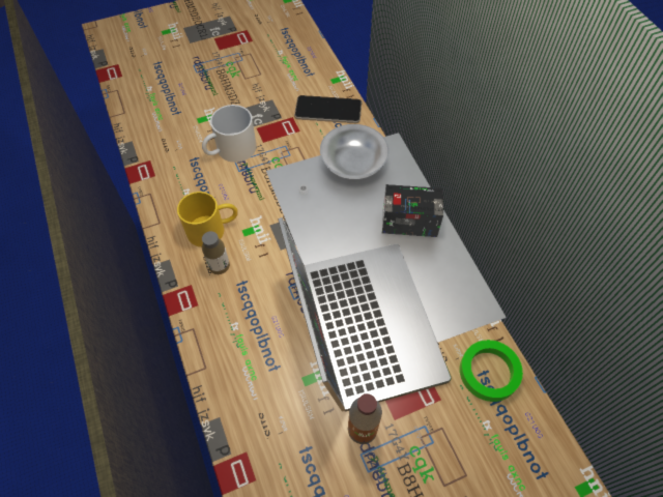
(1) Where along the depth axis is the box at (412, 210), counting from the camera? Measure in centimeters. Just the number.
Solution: 114.5
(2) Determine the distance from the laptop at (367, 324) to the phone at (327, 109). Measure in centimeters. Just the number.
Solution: 57.4
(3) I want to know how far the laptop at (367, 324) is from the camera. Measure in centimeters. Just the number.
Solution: 108.9
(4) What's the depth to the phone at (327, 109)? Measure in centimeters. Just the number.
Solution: 139.0
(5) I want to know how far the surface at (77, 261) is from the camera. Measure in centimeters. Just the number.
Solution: 109.3
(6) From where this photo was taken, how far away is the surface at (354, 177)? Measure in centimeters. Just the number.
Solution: 124.2
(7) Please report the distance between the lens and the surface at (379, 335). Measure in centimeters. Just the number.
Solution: 107.8
